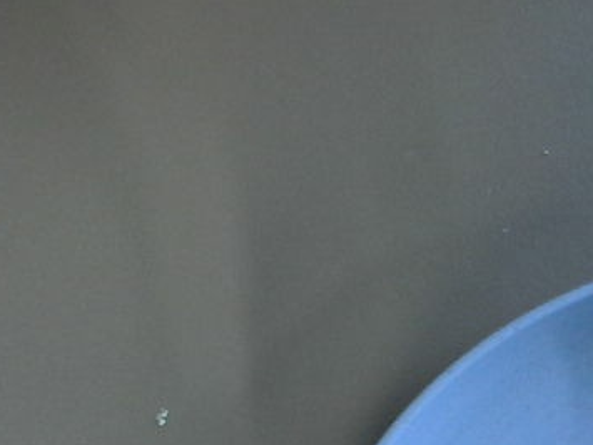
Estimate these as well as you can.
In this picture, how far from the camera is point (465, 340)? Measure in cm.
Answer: 20.6 cm
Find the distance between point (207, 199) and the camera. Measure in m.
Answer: 0.204 m
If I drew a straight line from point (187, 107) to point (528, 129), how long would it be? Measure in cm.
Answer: 9.1 cm
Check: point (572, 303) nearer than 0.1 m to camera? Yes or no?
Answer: No
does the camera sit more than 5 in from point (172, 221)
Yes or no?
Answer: Yes
